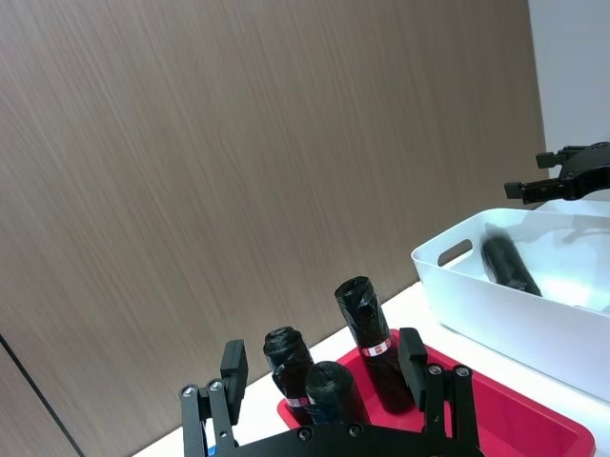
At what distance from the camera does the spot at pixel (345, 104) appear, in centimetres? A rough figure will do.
59

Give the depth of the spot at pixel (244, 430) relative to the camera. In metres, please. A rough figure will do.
0.49

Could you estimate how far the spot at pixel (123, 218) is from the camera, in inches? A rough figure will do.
19

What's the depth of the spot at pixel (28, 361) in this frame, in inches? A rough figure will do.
17

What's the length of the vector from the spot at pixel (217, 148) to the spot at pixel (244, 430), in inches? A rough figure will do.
15

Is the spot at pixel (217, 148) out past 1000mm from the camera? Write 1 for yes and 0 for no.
0

